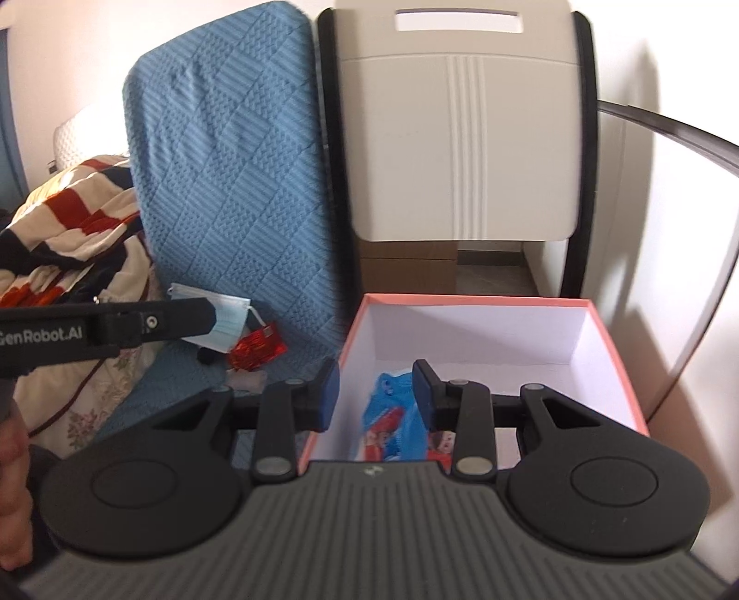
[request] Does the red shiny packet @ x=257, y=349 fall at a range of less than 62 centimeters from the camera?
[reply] Yes.
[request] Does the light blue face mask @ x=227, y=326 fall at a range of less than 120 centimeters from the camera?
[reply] Yes.
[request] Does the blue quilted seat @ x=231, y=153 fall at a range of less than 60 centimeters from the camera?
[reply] Yes.
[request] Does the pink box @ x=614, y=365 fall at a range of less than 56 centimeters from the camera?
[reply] Yes.
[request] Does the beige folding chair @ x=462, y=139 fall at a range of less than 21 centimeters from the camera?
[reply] No.
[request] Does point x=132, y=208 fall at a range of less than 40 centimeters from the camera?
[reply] No.
